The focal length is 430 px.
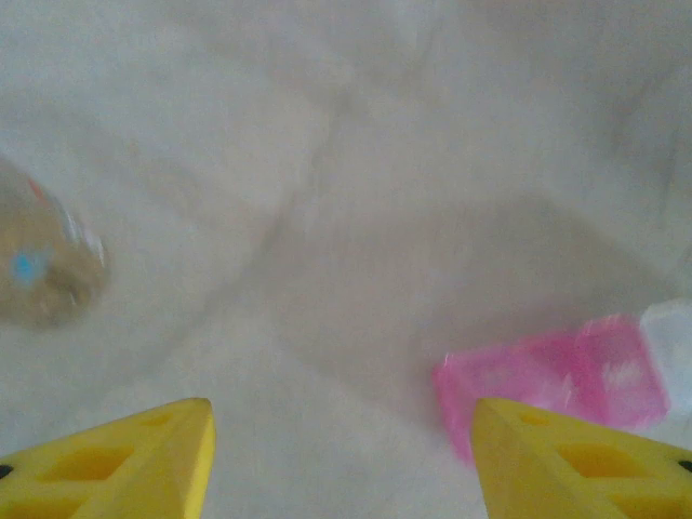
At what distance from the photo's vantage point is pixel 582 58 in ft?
0.78

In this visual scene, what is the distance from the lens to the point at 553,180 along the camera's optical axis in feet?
0.70

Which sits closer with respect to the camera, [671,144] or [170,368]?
[170,368]

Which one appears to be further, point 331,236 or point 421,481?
point 331,236

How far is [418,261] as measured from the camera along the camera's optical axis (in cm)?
19.4

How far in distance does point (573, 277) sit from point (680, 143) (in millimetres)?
106

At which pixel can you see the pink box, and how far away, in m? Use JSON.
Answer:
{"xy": [551, 378], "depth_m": 0.163}

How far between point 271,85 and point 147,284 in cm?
11.5

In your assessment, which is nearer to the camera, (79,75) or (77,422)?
(77,422)

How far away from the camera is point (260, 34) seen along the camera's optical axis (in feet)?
0.73

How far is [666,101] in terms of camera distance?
0.768ft

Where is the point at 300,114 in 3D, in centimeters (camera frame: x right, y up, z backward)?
(-2.0, 7.3, -21.0)

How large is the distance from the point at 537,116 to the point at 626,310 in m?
0.11

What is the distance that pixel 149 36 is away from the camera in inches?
8.49

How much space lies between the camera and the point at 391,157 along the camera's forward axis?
208 millimetres

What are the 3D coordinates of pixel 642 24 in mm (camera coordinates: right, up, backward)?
(179, 140, -249)

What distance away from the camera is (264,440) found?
0.17 metres

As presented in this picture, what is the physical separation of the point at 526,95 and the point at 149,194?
0.650 ft
